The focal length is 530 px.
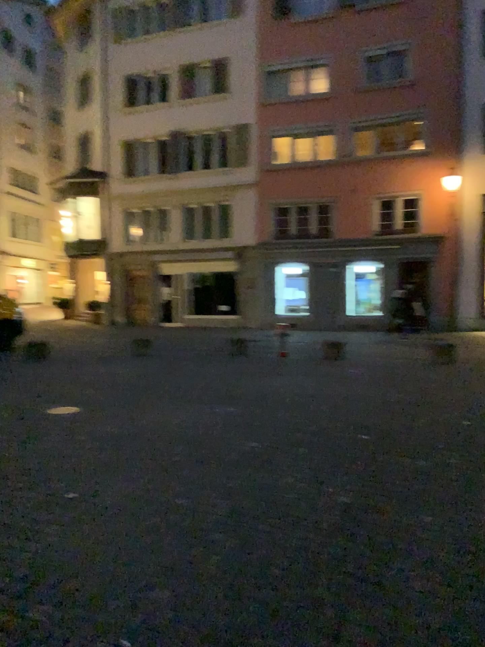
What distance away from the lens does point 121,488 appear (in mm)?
3529

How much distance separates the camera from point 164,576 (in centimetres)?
246

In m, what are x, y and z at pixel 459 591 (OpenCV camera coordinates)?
(0.93, 1.17, 2.27)

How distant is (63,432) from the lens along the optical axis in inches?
190

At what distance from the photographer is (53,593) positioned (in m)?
2.33

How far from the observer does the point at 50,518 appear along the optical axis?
10.1 feet

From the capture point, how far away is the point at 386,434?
4.57 metres

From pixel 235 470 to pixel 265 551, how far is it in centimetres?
117

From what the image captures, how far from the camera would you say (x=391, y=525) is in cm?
292

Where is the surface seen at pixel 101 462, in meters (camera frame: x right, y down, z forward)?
(-1.06, 1.10, 4.03)

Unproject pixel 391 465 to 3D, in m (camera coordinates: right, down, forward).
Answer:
(1.08, 1.07, 3.86)

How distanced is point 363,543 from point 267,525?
53 centimetres

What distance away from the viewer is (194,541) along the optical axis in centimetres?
279

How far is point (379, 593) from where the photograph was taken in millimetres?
2285
